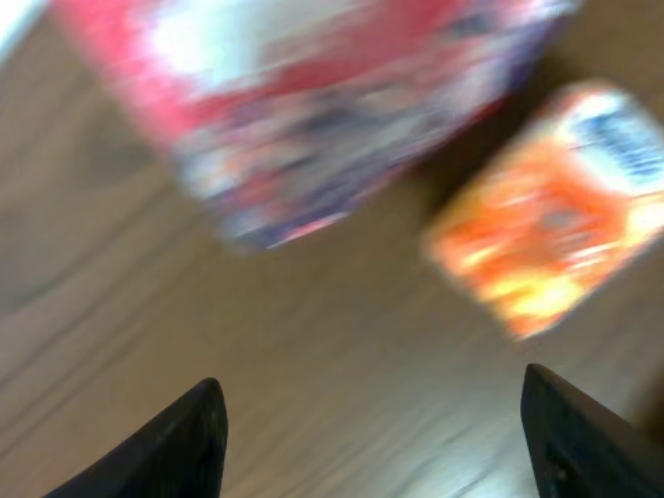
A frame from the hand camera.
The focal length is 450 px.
Comparing how far the blurred red bag at <311, 96> and the spot at <72, 188> are from the camera, the farther is the spot at <72, 188>.
The depth of the spot at <598, 145> is 0.13 m.
In this image, the depth of the spot at <653, 161> is roughly 0.13 m.
The distance separating the blurred red bag at <311, 96> and the spot at <653, 161> is roughly 0.11 m.
